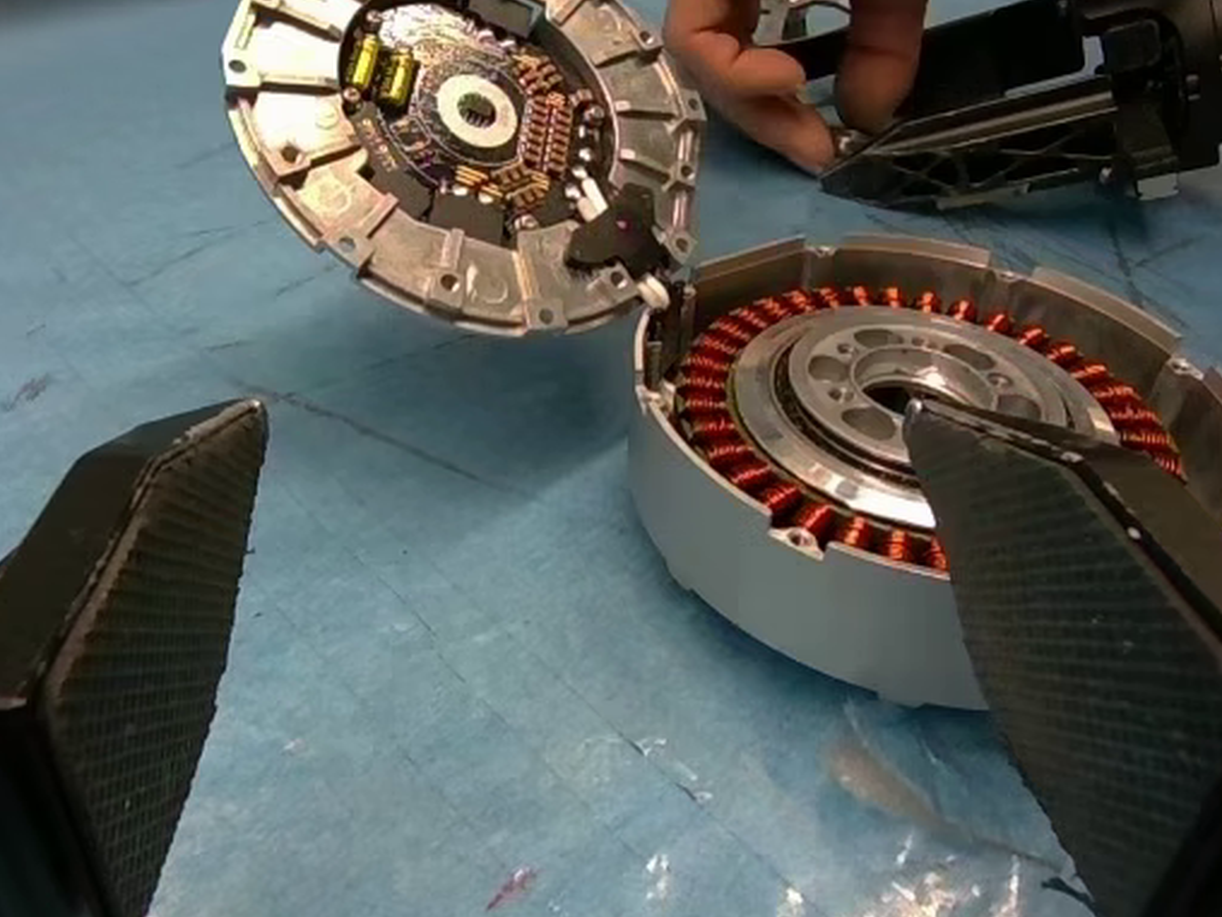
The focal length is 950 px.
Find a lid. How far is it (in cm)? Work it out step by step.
Location: (463, 119)
Endpoints: (239, 9), (686, 217)
Apparent span = √((686 - 239)² + (217 - 9)²) = 493 px
Physical span ≈ 8.7 cm
Distance from the camera = focal length · physical span / apparent span = 950 · 8.7 / 493 = 16.8 cm
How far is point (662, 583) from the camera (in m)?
0.157
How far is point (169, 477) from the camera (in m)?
0.077
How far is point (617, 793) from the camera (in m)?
0.128
